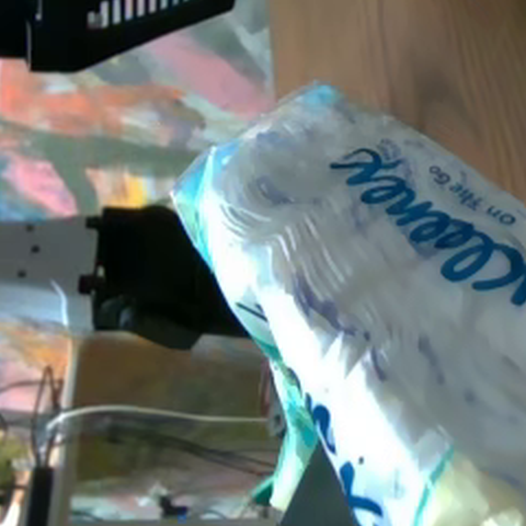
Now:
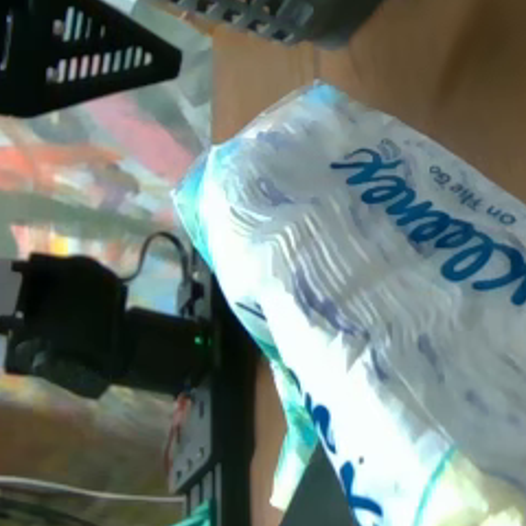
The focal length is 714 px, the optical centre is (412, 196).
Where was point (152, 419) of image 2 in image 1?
[244, 346]
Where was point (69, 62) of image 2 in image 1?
[111, 3]
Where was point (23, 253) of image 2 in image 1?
[99, 201]
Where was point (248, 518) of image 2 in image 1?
hidden
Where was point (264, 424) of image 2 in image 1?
hidden
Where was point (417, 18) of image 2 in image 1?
out of view
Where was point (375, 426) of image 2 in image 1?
on the gripper
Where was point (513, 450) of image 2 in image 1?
on the gripper
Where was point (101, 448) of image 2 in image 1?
[199, 373]
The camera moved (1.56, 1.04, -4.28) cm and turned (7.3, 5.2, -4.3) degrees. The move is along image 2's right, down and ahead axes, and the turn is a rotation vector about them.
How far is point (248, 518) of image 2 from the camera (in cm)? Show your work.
Match in image 1: hidden, so can't triangulate
Depth by eye ≈ 48.6 cm
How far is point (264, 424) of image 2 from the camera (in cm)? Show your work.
Match in image 1: hidden, so can't triangulate
Depth by eye ≈ 51.0 cm
